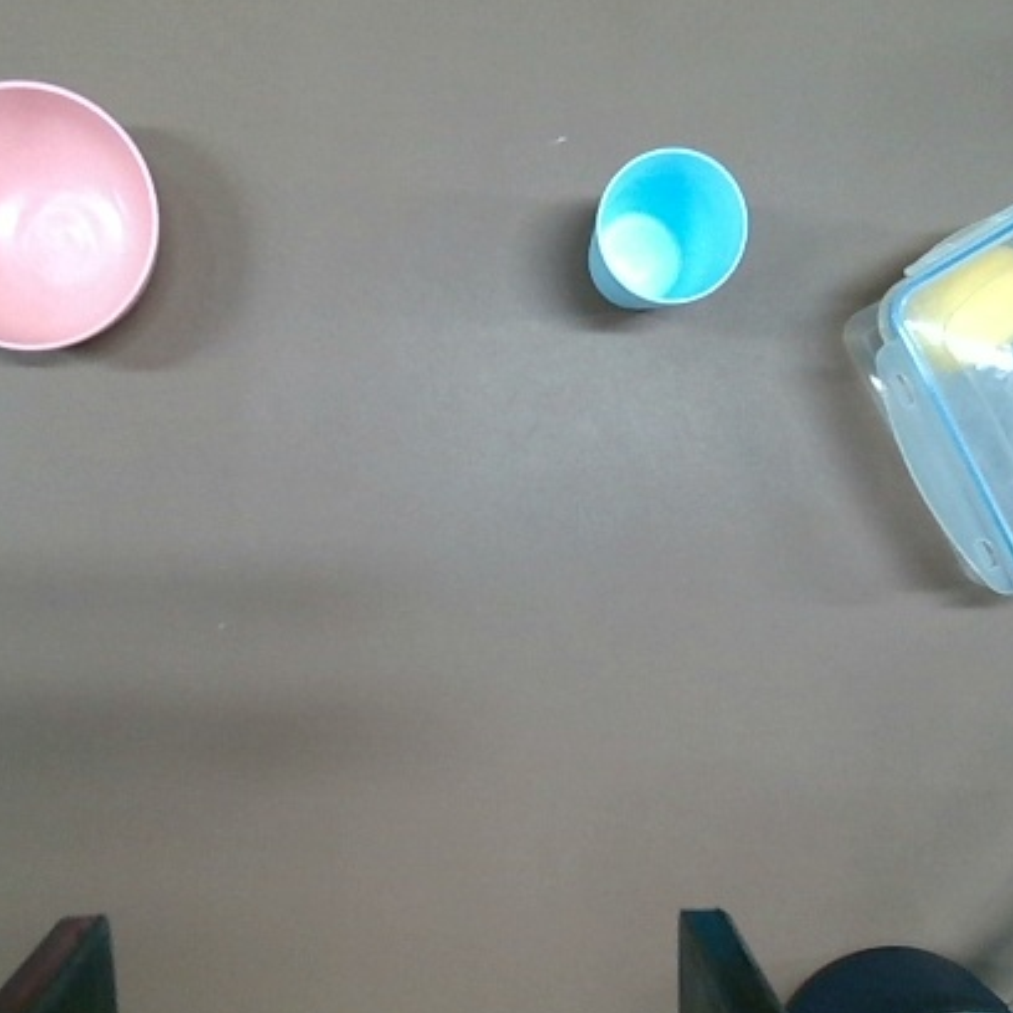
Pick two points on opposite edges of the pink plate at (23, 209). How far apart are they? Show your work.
Real span ≈ 13.5 cm
Edges: (24, 83), (24, 348)
Span in pixels = 348 - 83 = 265 px
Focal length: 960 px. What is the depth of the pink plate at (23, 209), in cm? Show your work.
Distance = focal length * real span / span in pixels = 960 * 13.5 / 265 = 48.9 cm
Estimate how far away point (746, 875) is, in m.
0.606
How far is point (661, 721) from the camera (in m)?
0.593
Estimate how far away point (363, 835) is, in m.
0.592
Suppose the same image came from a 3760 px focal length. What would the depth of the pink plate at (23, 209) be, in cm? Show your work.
Distance = focal length * real span / span in pixels = 3760 * 13.5 / 265 = 191.5 cm
